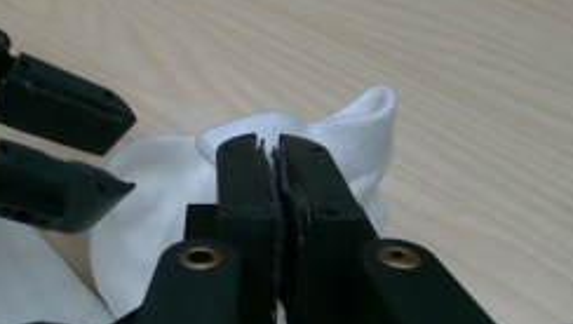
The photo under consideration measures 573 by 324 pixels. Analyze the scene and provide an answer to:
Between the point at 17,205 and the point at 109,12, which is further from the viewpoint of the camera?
the point at 109,12

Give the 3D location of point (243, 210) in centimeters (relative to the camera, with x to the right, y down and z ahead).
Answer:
(-0.7, 0.7, 7.7)

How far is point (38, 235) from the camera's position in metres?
0.184

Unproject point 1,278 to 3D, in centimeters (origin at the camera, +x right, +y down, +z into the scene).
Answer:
(-10.1, 4.2, 17.1)

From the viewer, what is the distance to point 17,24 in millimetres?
261

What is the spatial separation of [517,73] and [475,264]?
0.113m

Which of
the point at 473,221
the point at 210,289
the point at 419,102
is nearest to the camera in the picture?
the point at 210,289

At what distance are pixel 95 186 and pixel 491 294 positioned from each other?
0.140 meters

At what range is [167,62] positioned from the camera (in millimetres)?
250

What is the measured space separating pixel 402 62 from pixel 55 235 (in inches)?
7.12

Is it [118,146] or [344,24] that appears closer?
[118,146]

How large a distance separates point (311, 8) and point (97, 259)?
0.599 feet

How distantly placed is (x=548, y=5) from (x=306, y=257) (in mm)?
280

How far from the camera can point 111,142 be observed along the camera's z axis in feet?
0.534

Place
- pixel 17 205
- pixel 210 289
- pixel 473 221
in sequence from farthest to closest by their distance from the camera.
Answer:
pixel 473 221 > pixel 17 205 > pixel 210 289

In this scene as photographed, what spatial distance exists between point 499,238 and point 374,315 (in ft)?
0.501

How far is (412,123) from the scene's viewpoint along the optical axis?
23.7 cm

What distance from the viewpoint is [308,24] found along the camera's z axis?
0.275m

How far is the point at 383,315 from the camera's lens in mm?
65

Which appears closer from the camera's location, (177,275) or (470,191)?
(177,275)

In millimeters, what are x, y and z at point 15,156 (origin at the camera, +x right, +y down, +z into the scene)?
(-70, -1, 125)

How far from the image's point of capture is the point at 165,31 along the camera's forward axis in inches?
10.39

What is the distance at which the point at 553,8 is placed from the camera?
0.297 metres
